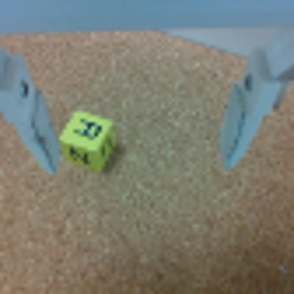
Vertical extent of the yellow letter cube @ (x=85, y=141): 35 mm
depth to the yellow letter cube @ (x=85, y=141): 302 mm
